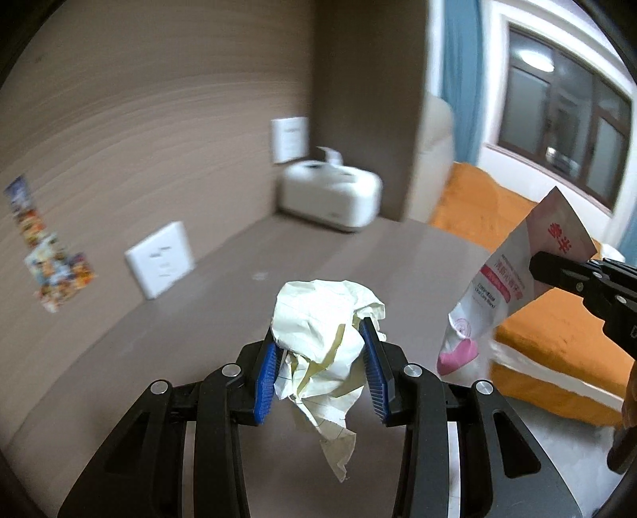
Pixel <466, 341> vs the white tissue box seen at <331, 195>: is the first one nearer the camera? yes
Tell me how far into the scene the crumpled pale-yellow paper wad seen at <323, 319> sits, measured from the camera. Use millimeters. 101
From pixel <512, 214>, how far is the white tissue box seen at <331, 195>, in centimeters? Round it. 146
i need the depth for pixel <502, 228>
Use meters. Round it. 1.03
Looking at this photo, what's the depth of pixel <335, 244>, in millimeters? 411
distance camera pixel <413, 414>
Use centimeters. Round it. 6
